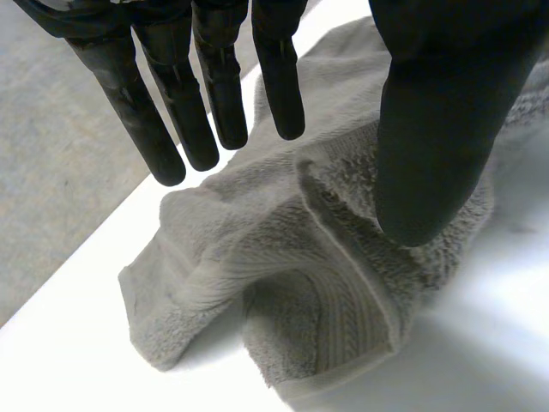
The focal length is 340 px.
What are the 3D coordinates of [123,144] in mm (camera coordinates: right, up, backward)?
(-308, 131, -681)

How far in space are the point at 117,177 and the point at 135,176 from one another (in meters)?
0.036

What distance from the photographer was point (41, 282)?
0.652 m

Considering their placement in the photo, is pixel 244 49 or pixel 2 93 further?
pixel 244 49

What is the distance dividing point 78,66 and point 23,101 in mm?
112

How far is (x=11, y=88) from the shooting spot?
0.572 metres

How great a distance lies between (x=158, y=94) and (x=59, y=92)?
17.5 centimetres

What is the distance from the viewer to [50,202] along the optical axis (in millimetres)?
634

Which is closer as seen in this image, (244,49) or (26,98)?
(26,98)

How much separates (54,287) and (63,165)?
0.227m

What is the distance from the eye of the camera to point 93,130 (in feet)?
2.124

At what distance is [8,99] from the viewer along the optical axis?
0.572 metres

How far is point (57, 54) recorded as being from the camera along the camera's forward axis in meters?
0.596

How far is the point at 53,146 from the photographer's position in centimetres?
62.0

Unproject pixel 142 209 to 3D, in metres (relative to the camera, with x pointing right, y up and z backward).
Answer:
(-0.237, 0.000, -0.602)

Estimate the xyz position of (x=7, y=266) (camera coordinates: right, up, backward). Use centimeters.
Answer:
(-49.7, -10.7, -61.8)

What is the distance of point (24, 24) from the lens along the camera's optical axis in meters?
0.566

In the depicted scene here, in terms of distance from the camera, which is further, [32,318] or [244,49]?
[244,49]

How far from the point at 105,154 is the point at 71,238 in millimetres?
178

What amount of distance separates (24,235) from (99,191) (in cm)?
15.2

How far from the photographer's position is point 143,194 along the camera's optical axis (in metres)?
0.652
